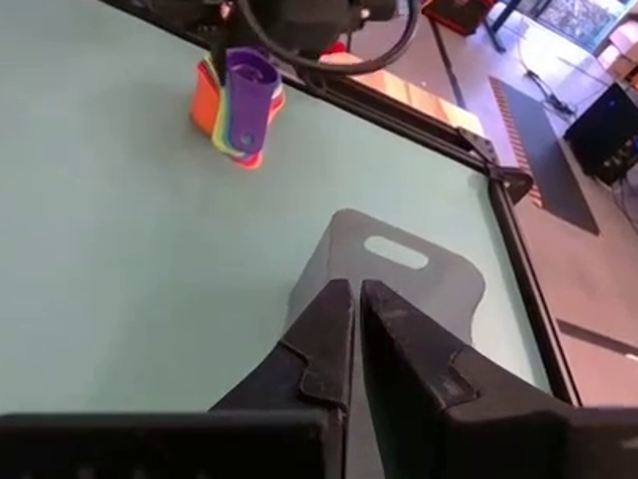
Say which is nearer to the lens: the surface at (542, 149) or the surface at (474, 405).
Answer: the surface at (474, 405)
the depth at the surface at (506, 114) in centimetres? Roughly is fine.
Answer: 312 centimetres
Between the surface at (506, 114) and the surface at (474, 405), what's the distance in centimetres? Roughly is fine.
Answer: 335 centimetres
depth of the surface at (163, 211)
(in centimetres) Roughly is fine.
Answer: 41 centimetres
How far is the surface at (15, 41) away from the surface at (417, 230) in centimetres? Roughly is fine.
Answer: 42 centimetres
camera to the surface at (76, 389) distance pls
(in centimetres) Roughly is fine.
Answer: 30 centimetres
